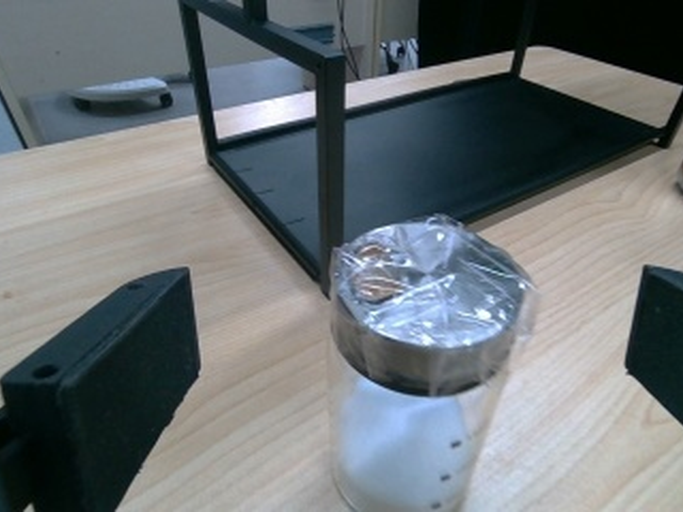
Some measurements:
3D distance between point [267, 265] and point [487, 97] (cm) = 38.5
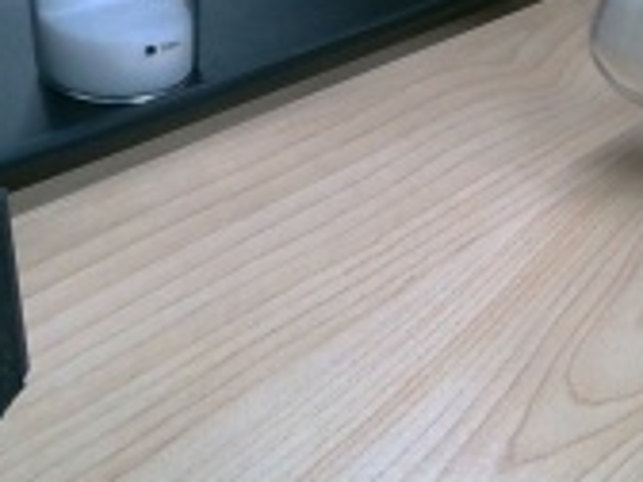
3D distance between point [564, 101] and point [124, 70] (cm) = 17.8
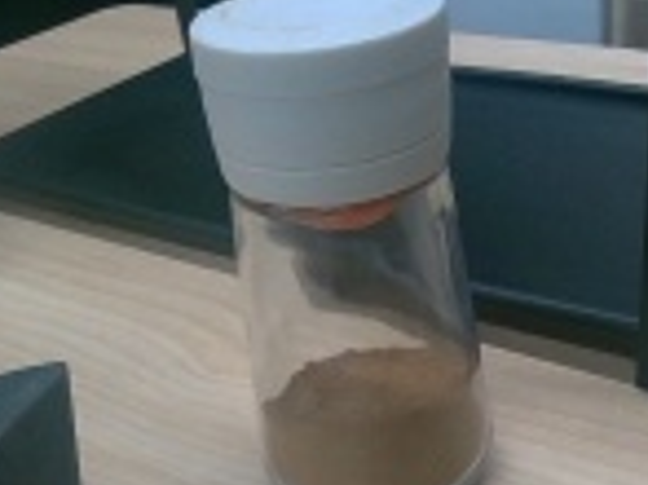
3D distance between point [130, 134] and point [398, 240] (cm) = 35.2
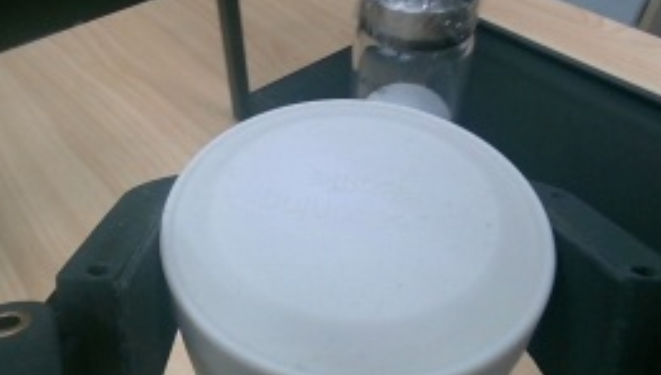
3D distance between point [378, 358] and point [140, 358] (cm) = 3.2
